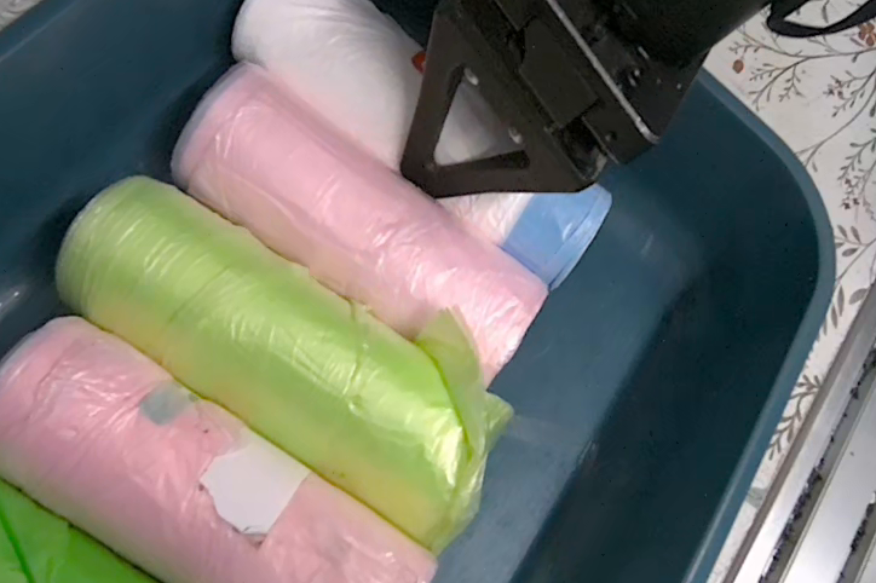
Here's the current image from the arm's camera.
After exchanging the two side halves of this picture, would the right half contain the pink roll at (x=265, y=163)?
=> Yes
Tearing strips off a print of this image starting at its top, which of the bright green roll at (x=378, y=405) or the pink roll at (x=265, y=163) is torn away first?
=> The pink roll
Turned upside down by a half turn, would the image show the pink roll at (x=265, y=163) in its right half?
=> Yes
